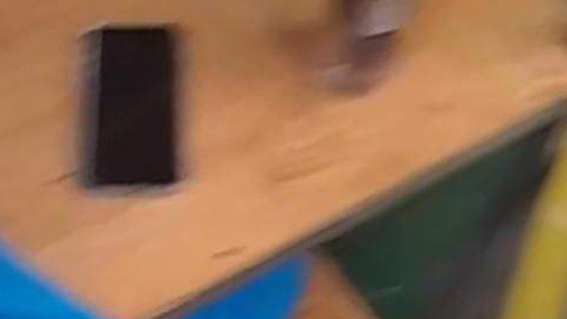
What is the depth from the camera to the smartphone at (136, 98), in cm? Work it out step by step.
Opposite edges: (132, 25), (132, 191)
True span across the line of sight ≈ 11.5 cm
Span in pixels = 191 - 25 = 166 px
Focal length ≈ 870 px
Distance from the camera = focal length * true span / span in pixels = 870 * 11.5 / 166 = 60.3 cm
